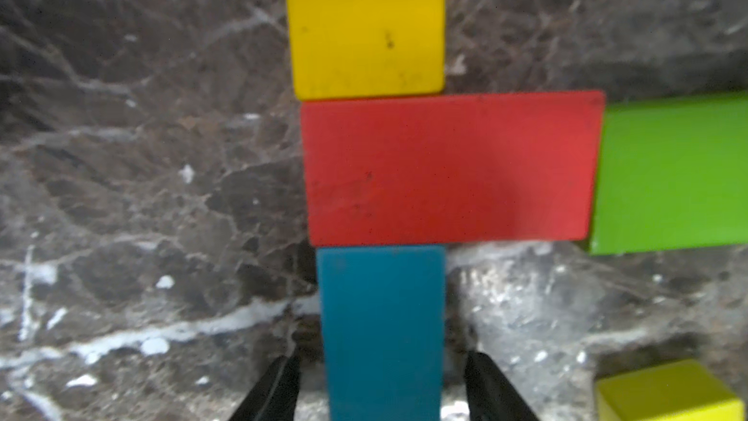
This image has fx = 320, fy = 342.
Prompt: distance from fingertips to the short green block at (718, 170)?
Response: The distance separating the short green block at (718, 170) from the fingertips is 0.092 m.

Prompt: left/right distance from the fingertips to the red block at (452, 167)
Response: The left/right displacement of the red block at (452, 167) relative to the tool tip is 0.015 m right.

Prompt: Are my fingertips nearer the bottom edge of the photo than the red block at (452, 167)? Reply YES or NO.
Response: YES.

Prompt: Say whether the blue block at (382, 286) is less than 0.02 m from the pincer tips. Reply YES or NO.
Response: NO

